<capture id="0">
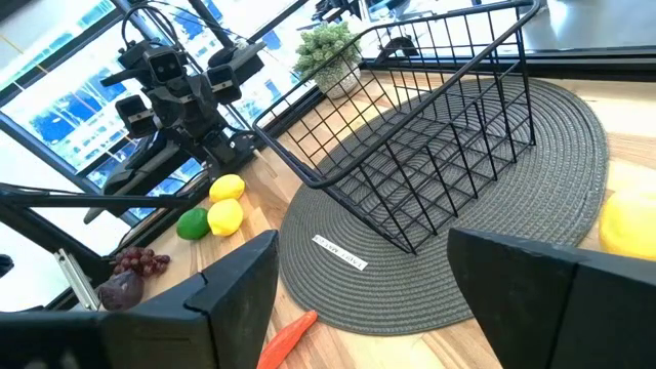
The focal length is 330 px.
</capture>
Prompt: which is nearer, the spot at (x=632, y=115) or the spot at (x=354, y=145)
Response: spot at (x=632, y=115)

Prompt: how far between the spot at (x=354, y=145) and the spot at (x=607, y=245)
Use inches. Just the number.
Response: 14.6

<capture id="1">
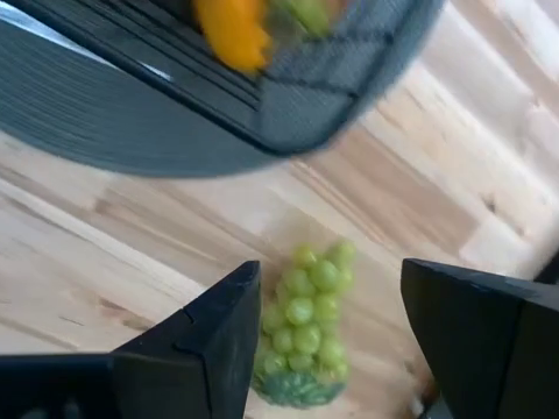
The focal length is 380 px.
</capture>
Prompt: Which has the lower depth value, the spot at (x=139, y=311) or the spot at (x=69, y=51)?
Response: spot at (x=69, y=51)

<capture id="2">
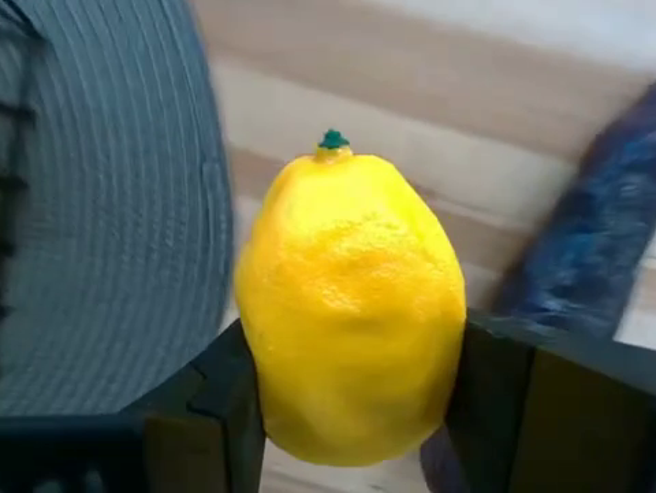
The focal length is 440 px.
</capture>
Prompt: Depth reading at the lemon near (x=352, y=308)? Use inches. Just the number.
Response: 2.9

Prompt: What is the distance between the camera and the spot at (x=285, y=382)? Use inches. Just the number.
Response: 3.1

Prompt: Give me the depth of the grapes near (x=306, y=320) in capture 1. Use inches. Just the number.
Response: 9.6

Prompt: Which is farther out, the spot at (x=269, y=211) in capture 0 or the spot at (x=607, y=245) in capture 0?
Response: spot at (x=269, y=211) in capture 0

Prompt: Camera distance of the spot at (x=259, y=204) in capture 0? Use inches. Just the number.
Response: 21.9

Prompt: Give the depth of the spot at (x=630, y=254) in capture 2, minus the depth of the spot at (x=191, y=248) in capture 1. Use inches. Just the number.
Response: -5.3

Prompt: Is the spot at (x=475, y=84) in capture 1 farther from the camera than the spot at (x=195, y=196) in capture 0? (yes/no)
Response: No.

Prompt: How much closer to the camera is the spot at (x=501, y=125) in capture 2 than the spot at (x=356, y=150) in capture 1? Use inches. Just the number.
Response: 4.5

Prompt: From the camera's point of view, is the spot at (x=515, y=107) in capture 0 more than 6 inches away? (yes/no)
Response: Yes.

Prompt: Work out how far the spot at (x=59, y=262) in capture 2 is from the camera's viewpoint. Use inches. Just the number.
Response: 6.4

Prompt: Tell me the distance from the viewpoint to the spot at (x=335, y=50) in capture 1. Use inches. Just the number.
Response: 10.0

